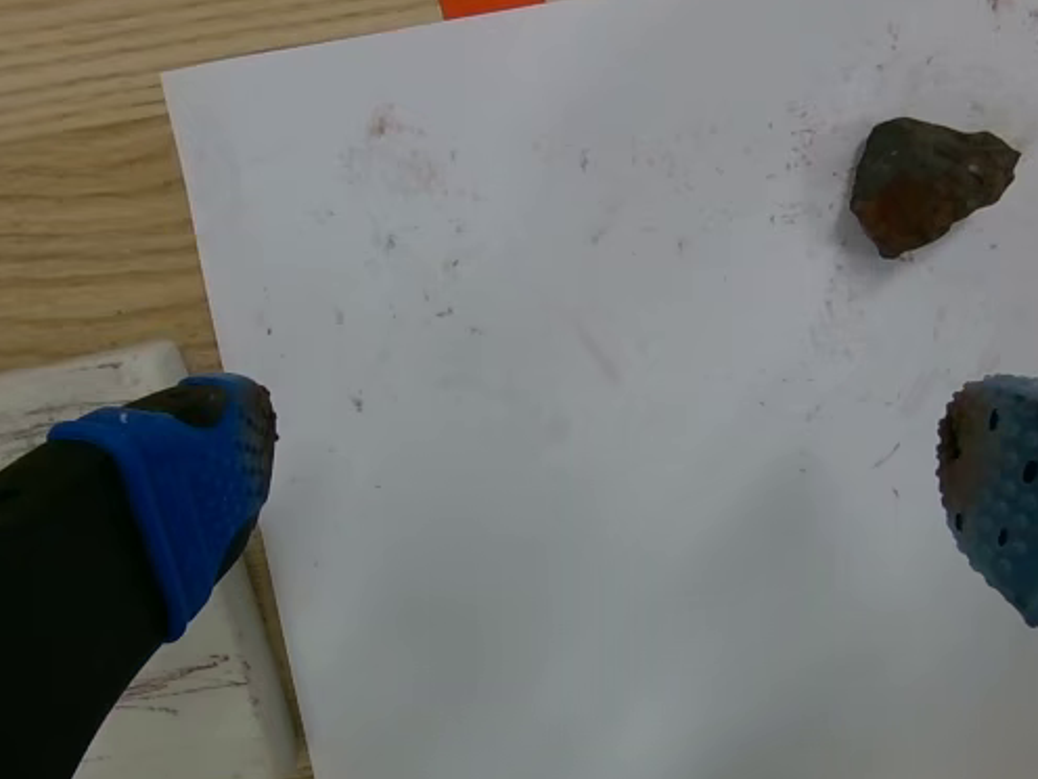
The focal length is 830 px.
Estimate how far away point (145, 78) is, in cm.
16.3
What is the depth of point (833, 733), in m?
0.19
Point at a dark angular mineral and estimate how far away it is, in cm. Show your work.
Pixel: (923, 176)
Edges: (856, 214), (985, 132)
Size in pixels = √((985 − 856)² + (214 − 132)²) = 153 px
Physical size ≈ 2.7 cm
Depth = focal length × physical size / size in pixels = 830 × 2.7 / 153 = 14.6 cm
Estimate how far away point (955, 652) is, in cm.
18.4
